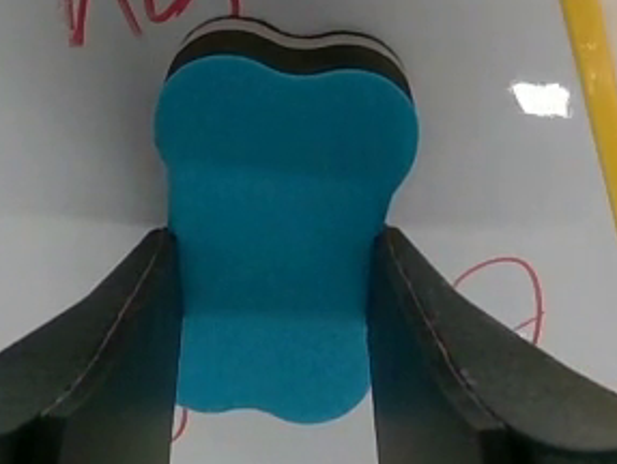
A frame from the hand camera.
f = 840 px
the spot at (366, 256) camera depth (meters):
0.148
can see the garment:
no
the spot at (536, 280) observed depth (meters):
0.174
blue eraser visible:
yes
